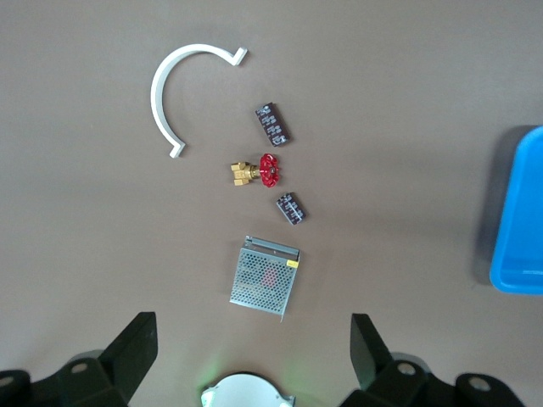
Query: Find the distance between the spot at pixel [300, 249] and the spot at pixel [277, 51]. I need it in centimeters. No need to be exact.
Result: 32 cm
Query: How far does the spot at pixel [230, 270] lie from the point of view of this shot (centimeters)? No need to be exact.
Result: 60 cm
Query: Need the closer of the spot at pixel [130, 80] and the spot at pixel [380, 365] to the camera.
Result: the spot at pixel [380, 365]
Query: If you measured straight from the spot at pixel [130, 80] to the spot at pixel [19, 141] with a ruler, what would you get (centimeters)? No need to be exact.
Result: 24 cm
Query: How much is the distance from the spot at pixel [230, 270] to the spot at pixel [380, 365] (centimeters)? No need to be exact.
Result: 51 cm
